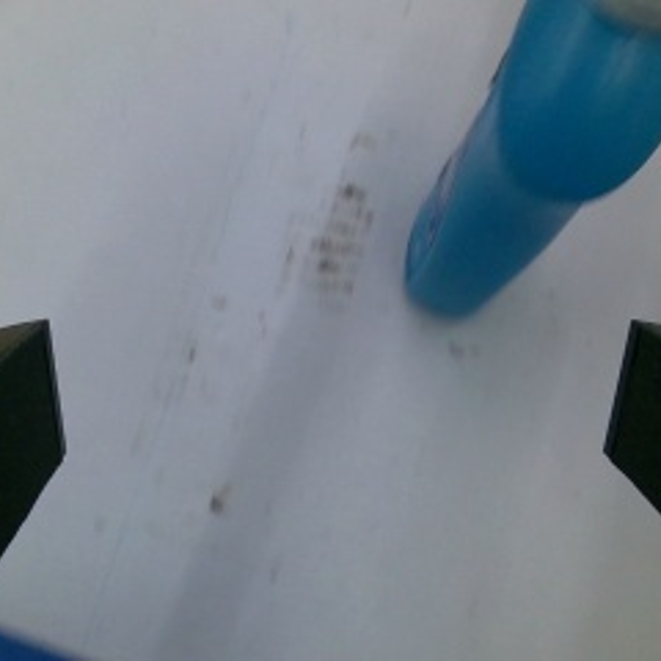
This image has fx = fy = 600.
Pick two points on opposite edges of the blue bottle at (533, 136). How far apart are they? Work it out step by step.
Actual span ≈ 4.5 cm
Edge pixels: (484, 111), (621, 182)
Span in the image = √((621 - 484)² + (182 - 111)²) = 154 px
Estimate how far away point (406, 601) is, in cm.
27.8
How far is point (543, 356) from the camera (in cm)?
30.6
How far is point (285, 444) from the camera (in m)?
0.296
